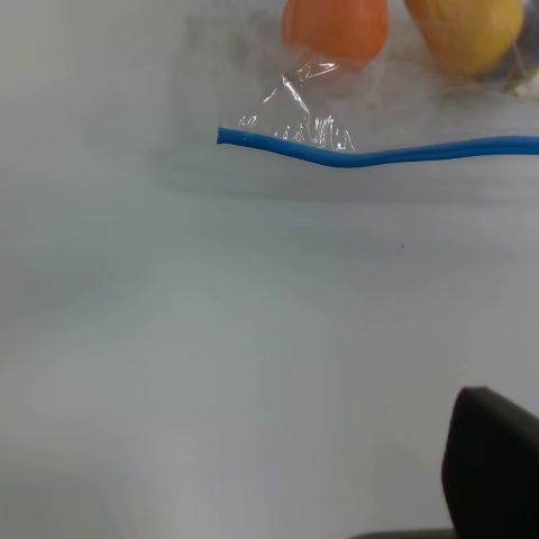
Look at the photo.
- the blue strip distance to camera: 489 mm.
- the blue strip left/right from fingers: 222 mm right.
